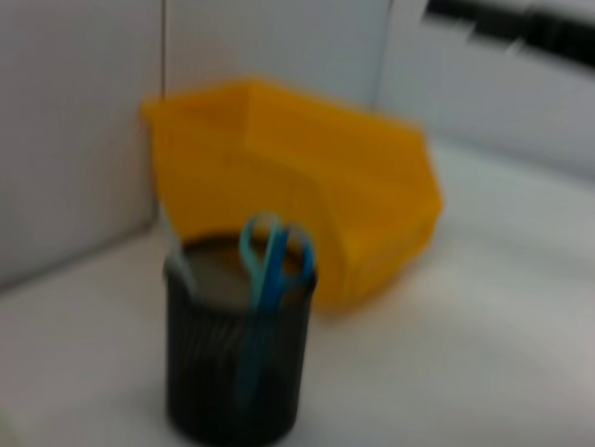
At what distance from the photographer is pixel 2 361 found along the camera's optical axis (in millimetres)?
447

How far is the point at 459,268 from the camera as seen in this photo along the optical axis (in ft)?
2.070

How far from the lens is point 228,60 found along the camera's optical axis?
62.8cm

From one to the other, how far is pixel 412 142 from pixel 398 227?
0.079 meters

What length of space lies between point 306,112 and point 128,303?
234mm

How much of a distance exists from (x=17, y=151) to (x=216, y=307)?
21.5 cm

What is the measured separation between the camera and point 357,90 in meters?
0.871

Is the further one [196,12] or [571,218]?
[571,218]

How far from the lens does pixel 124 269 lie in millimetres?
571

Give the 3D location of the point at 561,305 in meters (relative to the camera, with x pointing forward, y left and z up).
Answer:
(0.590, -0.225, -0.070)

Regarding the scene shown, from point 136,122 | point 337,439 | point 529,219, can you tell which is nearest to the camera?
point 337,439

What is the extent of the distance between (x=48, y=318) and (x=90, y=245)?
7.9 centimetres

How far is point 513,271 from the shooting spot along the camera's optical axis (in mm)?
637

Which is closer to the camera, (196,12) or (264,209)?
(264,209)

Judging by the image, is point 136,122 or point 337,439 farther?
point 136,122

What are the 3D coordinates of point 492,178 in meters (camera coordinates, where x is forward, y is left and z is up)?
(0.854, -0.242, 0.056)

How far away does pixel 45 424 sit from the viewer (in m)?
0.398

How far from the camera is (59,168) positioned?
502 millimetres

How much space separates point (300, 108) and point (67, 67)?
8.62 inches

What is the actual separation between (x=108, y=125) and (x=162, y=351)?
0.184 metres

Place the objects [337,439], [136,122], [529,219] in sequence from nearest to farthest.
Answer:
[337,439] < [136,122] < [529,219]

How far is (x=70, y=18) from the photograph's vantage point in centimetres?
46.8

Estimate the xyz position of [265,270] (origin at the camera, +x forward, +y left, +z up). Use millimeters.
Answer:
(376, 18, -26)
